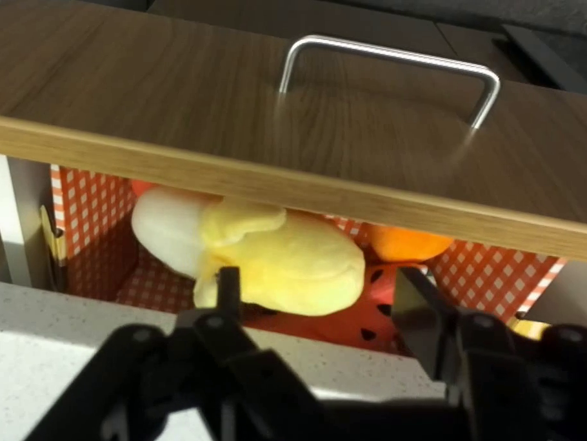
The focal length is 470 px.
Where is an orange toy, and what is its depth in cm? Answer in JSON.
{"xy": [402, 246], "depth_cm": 28.9}
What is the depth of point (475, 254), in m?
0.290
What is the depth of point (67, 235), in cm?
26.6
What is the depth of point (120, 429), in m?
0.093
